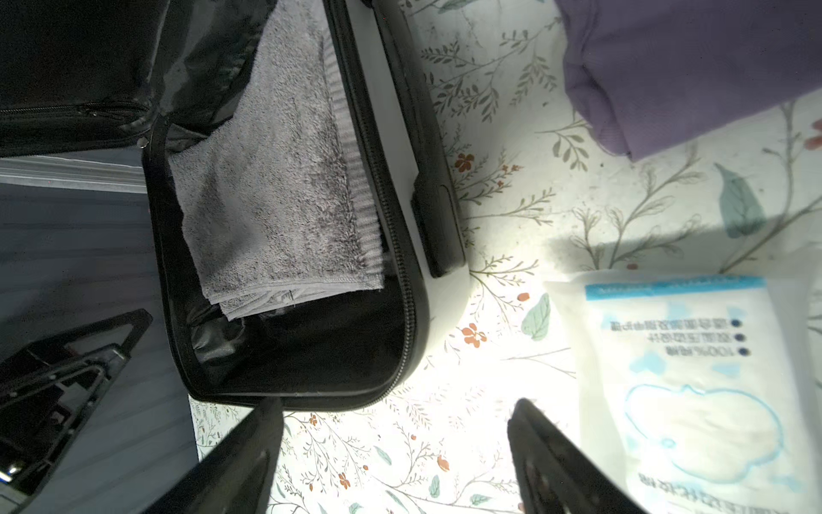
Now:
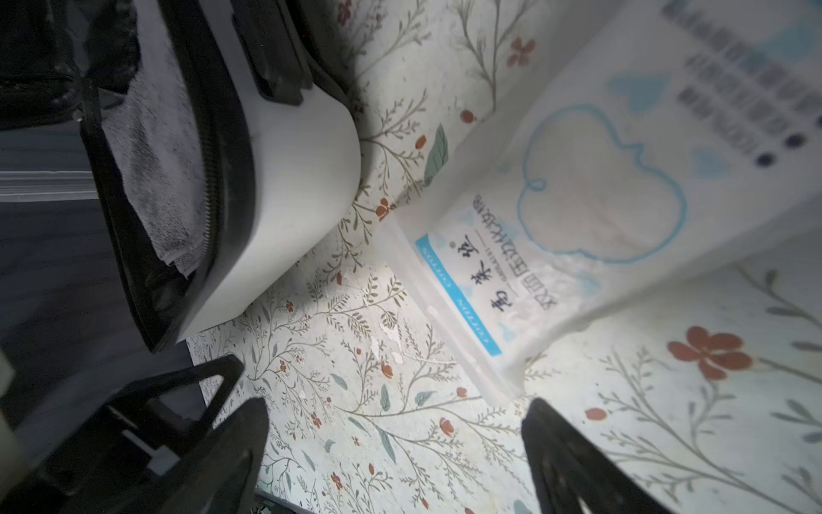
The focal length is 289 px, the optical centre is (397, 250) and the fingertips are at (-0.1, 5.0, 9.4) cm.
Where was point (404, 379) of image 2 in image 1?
[461, 477]
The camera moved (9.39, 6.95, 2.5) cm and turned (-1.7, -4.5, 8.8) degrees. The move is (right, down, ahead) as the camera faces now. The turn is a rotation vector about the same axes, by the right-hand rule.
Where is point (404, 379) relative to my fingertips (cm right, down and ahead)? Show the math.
Same point in image 1: (461, 477)
Lens distortion: small
With the camera's turn undone = (461, 477) rotated by (1.7, 4.5, -8.8) degrees = (517, 455)
Disparity in x = 517 − 404 = 113 px
Pixels from centre = 517 − 397 = 120 px
Depth = (focal length × move right − pixels from centre × move ahead) ÷ disparity = (289 × 9.39 − 120 × 2.5) ÷ 113 = (2713.71 − 300) ÷ 113 = 2413.71 ÷ 113 = 21.4 cm
Right of the camera ≈ 0.5 cm
Down from the camera ≈ 8.9 cm
From the fingertips = (right, down, depth) − fingertips = (0.5, 8.9, 21.4) − (-0.1, 5.0, 9.4) = (0.6, 3.9, 12.0) cm
Between the fingers? no
